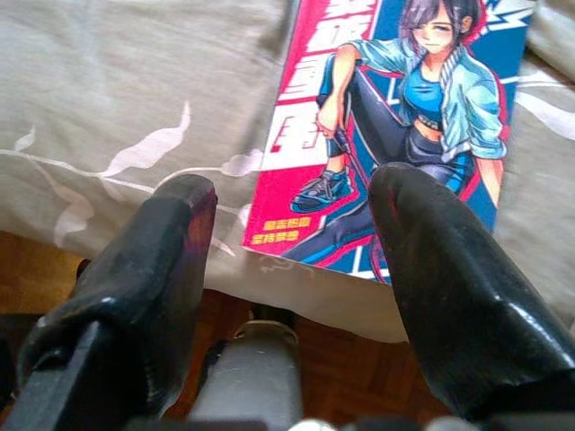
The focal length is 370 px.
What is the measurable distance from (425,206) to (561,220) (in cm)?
21.3

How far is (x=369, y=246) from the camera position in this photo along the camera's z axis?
219 mm

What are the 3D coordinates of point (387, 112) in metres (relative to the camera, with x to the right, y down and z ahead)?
(0.066, -0.064, 0.228)

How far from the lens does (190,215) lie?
75mm

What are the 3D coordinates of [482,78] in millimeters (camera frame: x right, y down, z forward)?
(126, -85, 226)

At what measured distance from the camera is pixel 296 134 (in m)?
0.234

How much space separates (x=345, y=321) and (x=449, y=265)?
21.9 cm

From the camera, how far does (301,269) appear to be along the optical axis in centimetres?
24.5

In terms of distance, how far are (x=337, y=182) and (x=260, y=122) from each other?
0.218 feet

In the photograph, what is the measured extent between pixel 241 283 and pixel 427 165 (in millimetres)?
149

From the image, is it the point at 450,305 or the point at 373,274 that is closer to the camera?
the point at 450,305

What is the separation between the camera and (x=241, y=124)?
9.49 inches

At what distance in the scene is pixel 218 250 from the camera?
0.251 m

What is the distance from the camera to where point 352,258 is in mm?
219

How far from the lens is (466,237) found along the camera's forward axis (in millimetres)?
63

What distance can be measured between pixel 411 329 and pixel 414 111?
0.599ft

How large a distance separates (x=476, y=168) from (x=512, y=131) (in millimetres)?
42

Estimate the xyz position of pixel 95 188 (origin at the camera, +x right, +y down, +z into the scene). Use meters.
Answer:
(-0.129, -0.017, 0.247)

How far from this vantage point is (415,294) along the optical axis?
0.242 ft

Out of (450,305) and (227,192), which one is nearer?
(450,305)
